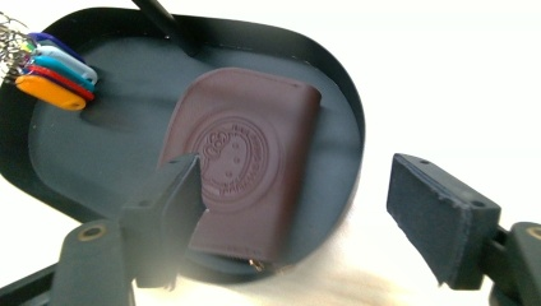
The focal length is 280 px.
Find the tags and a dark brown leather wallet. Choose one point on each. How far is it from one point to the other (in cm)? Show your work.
Tags: pixel (54, 77), depth ~ 20.1 cm
Dark brown leather wallet: pixel (249, 158), depth ~ 16.8 cm
Offset in the image plane ~ 15.7 cm
Depth offset = 20.1 - 16.8 = 3.3 cm
Straight-line distance = sqrt(offset in the image plane**2 + depth offset**2) = sqrt(15.7**2 + 3.3**2) = 16.0 cm
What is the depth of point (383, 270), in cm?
14.3
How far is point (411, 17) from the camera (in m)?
0.18
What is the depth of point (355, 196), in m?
0.16
